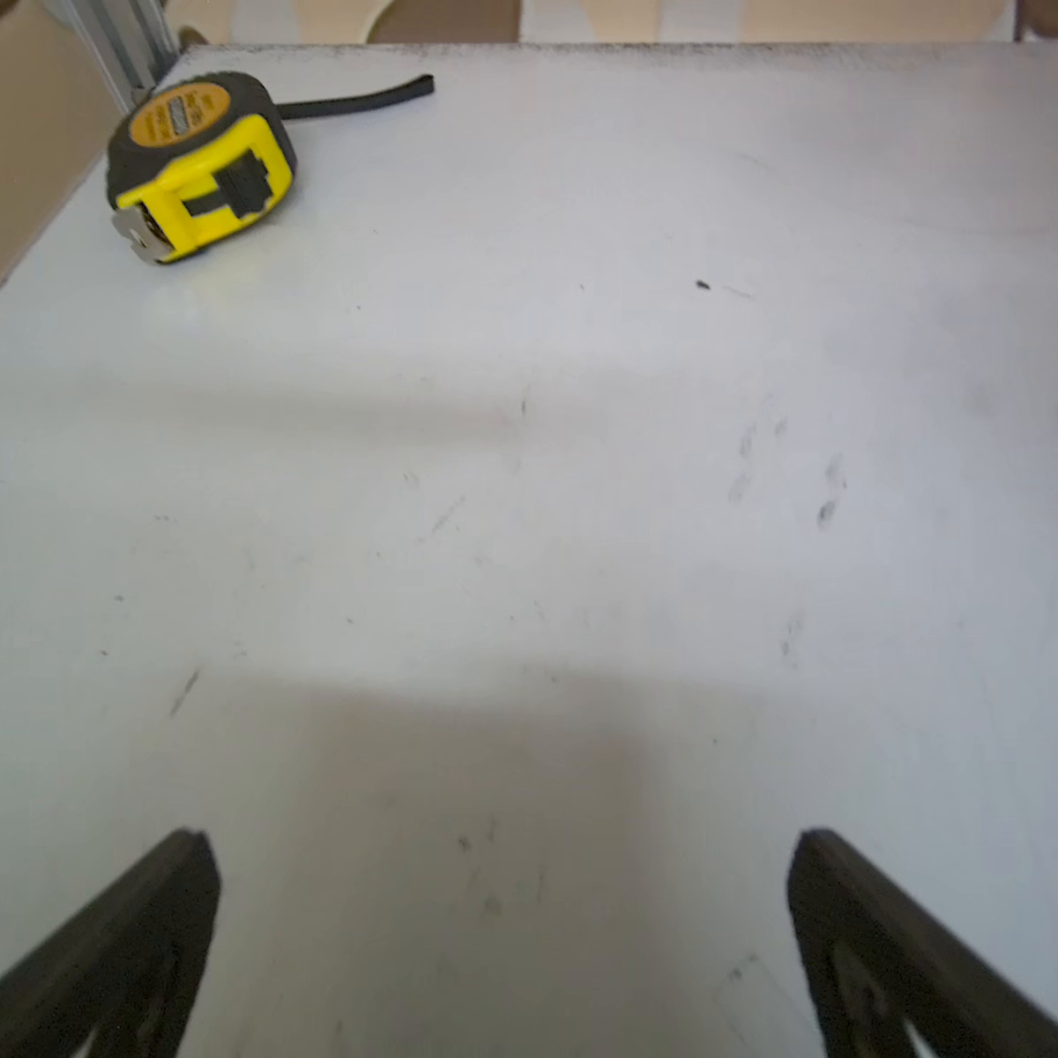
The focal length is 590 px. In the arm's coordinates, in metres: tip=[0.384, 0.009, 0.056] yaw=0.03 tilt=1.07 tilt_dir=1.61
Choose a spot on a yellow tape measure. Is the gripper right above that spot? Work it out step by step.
Yellow tape measure: at (198, 164)
Going straight down, the gripper lands at: (510, 887)
Offset right in the picture ≈ -0.113 m
Offset up in the picture ≈ 0.216 m
Picture right, in the arm's axes = (cos(yaw), sin(yaw)) = (cos(0.03), sin(0.03)) = (1.000, 0.030)
Picture up, in the arm's axes = (-sin(yaw), cos(yaw)) = (-0.030, 1.000)
Move = offset right × picture right + offset up × picture up = -0.113 × (1.000, 0.030) + 0.216 × (-0.030, 1.000) = (-0.119, 0.213) m
New position = tip + move = (0.384, 0.009) + (-0.119, 0.213) = (0.265, 0.222) m
Length of the move = √((-0.119)² + 0.213²) = 0.244 m
Lined up (within 0.02 m)? 0.244 ≥ 0.02, so no
